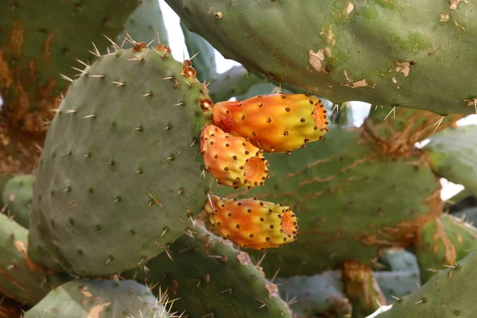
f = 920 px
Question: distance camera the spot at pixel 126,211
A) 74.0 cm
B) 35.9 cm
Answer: A)

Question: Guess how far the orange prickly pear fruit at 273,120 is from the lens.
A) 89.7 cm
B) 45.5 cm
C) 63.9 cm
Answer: C)

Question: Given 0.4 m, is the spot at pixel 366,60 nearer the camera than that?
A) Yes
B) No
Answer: B)

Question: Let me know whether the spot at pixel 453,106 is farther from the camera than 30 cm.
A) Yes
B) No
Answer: A)

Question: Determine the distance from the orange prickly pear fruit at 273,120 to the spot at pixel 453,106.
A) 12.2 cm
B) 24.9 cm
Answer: A)

